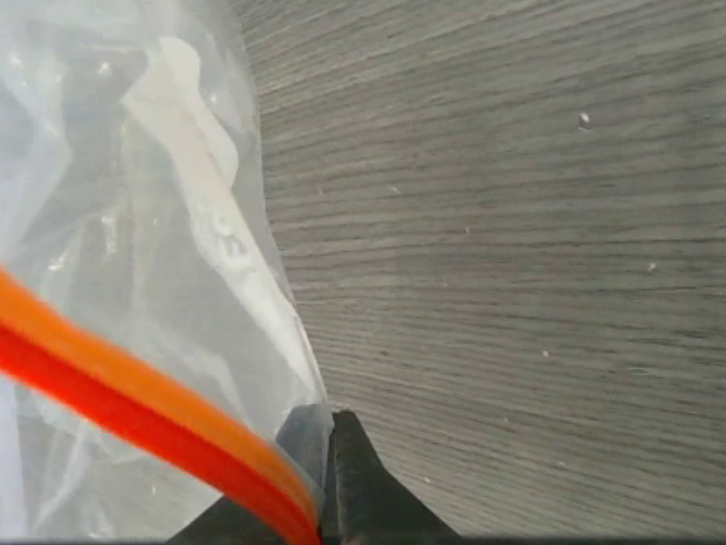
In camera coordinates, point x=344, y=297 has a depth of 225 millimetres.
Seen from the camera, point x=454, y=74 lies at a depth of 186 millimetres.
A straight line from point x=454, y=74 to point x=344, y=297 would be 75 millimetres long.
